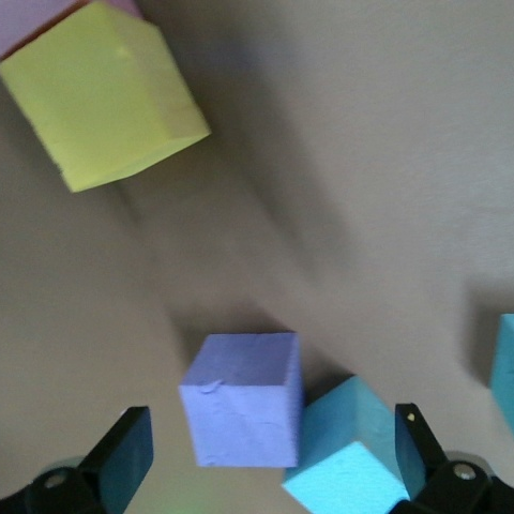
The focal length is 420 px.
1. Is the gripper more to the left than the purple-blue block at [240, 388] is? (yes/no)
No.
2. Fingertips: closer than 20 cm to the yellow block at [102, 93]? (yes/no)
Yes.
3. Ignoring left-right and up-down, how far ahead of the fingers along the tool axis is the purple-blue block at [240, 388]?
0.060 m.
